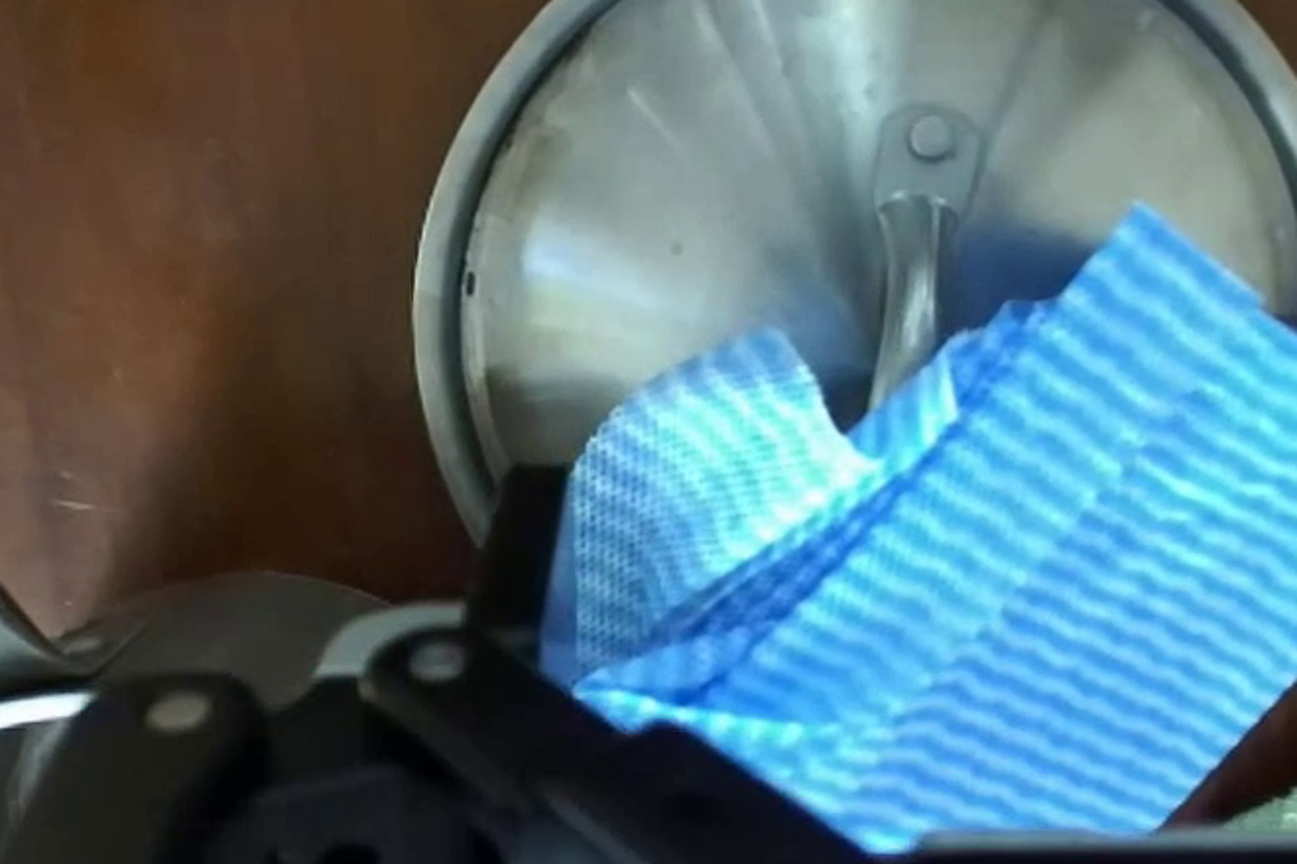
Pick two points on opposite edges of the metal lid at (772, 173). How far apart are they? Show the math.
Actual span ≈ 17.5 cm
Opposite edges: (421, 245), (1287, 70)
Span in pixels = √((1287 - 421)² + (245 - 70)²) = 884 px
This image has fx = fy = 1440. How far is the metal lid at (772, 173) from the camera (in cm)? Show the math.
Depth = focal length · actual span / span in pixels = 1440 · 17.5 / 884 = 28.5 cm
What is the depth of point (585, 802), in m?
0.090
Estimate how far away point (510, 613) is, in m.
0.124
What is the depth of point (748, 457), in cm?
23.0
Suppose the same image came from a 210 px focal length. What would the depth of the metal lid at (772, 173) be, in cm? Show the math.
Depth = focal length · actual span / span in pixels = 210 · 17.5 / 884 = 4.2 cm
